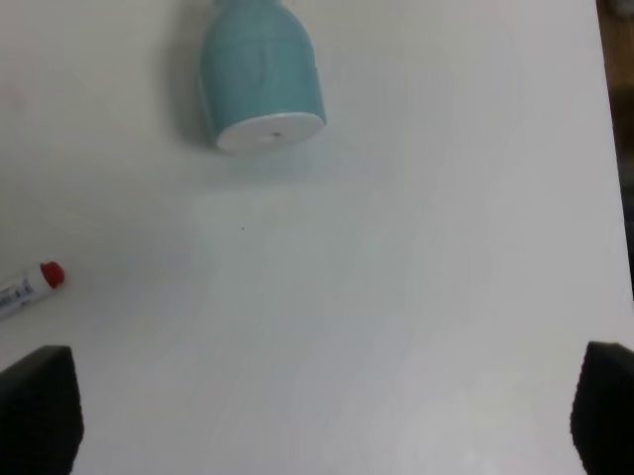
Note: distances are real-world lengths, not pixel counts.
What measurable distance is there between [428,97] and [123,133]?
7.76 inches

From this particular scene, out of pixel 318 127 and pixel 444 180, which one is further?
pixel 444 180

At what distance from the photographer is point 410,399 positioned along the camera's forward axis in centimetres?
36.4

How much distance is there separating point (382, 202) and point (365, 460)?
0.517 ft

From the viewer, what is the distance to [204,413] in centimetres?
34.9

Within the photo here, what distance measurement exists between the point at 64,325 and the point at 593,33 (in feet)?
1.296

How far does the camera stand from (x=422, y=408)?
364 mm

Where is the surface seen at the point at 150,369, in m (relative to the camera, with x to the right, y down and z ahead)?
(-0.096, 0.074, 0.349)

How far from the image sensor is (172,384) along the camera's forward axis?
0.349m

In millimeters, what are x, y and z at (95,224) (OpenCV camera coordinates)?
(-131, -11, 359)

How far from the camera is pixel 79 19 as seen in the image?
0.378 meters

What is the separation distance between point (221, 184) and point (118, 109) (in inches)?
3.09

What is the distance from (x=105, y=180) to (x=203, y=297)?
0.093 metres

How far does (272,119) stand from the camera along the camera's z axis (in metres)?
0.291

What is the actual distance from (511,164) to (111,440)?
299 mm

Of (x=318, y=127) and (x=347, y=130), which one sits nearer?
(x=318, y=127)

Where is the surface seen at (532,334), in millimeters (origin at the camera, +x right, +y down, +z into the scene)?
(137, 59, 379)

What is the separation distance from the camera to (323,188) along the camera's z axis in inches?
14.91

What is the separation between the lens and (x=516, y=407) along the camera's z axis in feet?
1.214

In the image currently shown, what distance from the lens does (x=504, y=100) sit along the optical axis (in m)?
0.402
